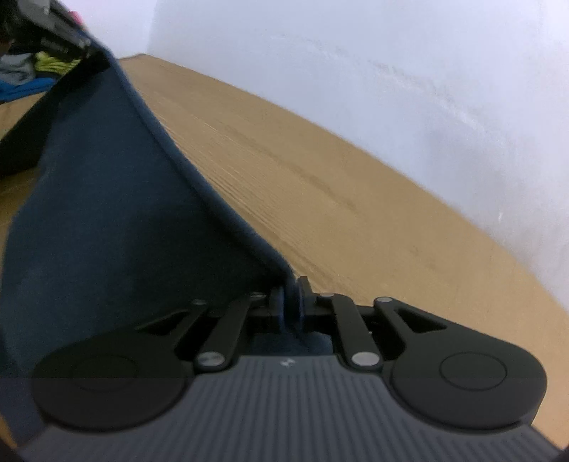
How far off is the point at 316,361 from whoever took this picture? A rough figure will do.
The photo places the point at 316,361 at a depth of 61 millimetres.

What's the camera's distance to the point at 229,322? A rough figure will do.
The depth at the point at 229,322 is 80 millimetres.

Does the point at 116,374 fall at a range of less than 20 millimetres from the camera? (yes/no)
No

Is the point at 183,314 more remote from the camera than the point at 440,372? (yes/no)
Yes

